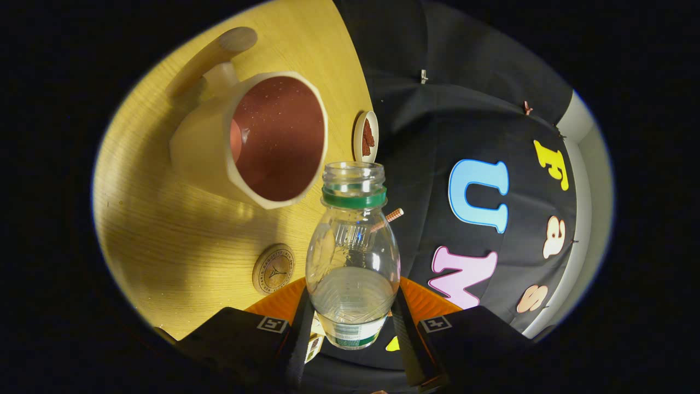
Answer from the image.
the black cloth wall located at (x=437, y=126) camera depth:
25.7 in.
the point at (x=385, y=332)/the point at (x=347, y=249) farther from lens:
The point at (x=385, y=332).
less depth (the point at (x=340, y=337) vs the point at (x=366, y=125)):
The point at (x=340, y=337).
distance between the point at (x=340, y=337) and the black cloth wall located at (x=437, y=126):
33.1 in.
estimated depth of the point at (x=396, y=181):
25.3 in.
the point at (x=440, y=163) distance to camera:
24.3 in.
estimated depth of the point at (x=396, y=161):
26.0 in.
